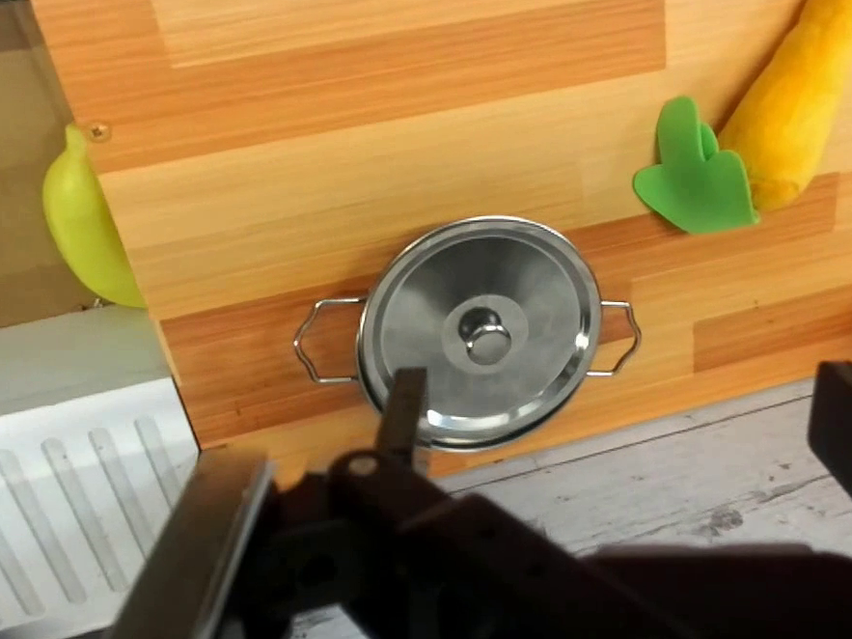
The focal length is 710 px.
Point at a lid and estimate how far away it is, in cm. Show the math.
Position in the image: (484, 313)
Endpoints: (394, 261), (567, 396)
Size in pixels = sqrt((567 - 394)^2 + (396 - 261)^2) = 219 px
Physical size: about 9.6 cm
Distance = focal length * physical size / size in pixels = 710 * 9.6 / 219 = 31.1 cm
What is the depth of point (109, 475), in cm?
30.5
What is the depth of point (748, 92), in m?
0.293
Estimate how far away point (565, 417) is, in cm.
35.3
